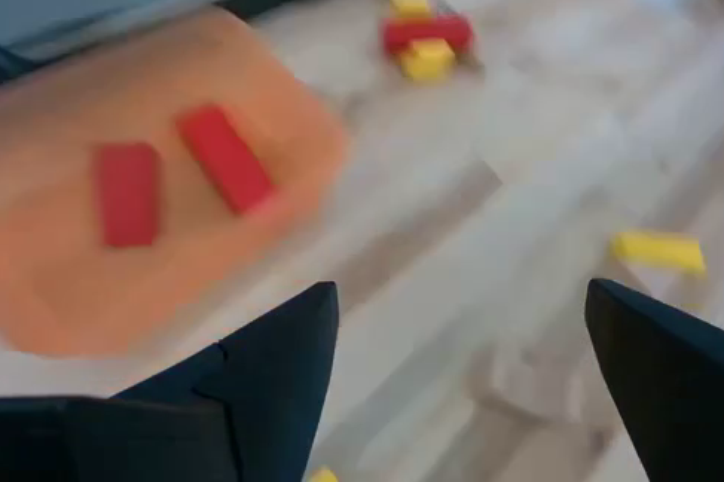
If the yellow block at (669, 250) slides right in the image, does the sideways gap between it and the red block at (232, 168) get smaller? No.
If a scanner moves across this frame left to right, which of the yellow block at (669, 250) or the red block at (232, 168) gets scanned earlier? The red block.
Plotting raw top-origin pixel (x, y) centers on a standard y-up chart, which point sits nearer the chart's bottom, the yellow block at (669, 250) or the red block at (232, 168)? The red block.
